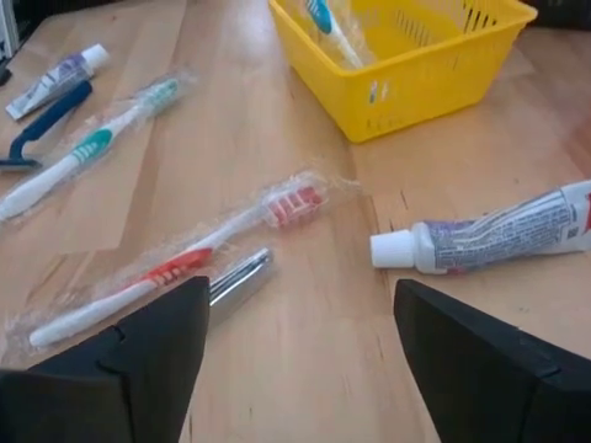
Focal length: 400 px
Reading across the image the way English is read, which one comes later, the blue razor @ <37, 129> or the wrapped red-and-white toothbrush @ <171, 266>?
The wrapped red-and-white toothbrush

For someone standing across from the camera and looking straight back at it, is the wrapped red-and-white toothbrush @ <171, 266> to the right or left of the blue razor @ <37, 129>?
Left

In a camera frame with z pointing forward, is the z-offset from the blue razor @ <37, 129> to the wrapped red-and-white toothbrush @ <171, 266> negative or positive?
Negative

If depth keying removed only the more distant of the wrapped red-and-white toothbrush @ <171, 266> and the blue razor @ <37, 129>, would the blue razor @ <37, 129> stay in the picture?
No

